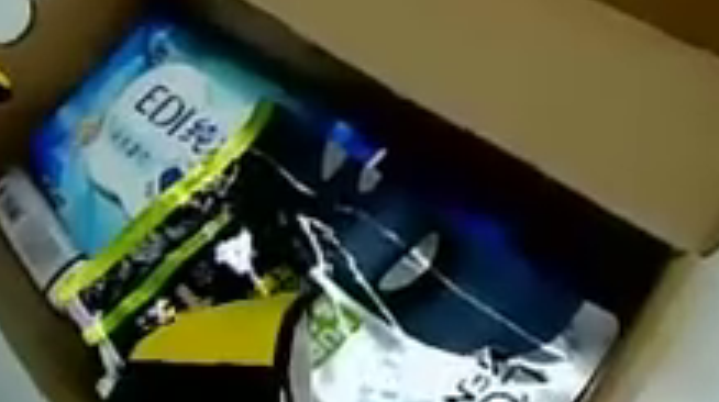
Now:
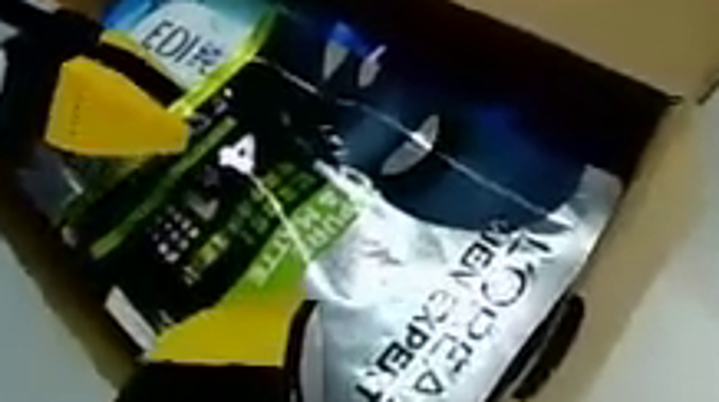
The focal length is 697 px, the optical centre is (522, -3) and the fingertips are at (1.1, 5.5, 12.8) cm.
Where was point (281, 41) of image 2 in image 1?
[279, 133]
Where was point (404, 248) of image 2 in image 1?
[400, 368]
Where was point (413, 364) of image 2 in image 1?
out of view
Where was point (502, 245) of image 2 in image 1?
[498, 372]
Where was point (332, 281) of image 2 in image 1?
[329, 394]
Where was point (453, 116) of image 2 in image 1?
[452, 234]
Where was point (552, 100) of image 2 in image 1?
[552, 225]
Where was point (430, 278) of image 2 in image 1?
[426, 400]
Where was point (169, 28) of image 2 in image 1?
[164, 93]
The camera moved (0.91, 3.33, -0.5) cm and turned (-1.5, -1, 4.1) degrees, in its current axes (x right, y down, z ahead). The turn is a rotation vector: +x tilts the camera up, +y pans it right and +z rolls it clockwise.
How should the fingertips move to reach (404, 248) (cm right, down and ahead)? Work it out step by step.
Match in image 1: (400, 368)
Lens distortion: too large to triangulate
Estimated depth ≈ 18.7 cm
Right of the camera ≈ -3.4 cm
Down from the camera ≈ 7.2 cm
Offset = (right, down, depth) - fingertips = (-3.4, 7.2, 18.7) - (1.1, 5.5, 12.8) = (-4.5, 1.7, 5.9) cm
Would the fingertips close on that exact spot? no
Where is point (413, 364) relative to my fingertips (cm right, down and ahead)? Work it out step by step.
Match in image 1: out of view, so can't triangulate
Estimated depth ≈ 16.1 cm
Right of the camera ≈ -2.8 cm
Down from the camera ≈ 9.5 cm
Offset = (right, down, depth) - fingertips = (-2.8, 9.5, 16.1) - (1.1, 5.5, 12.8) = (-3.9, 4.0, 3.3) cm
Would the fingertips close on that exact spot? no
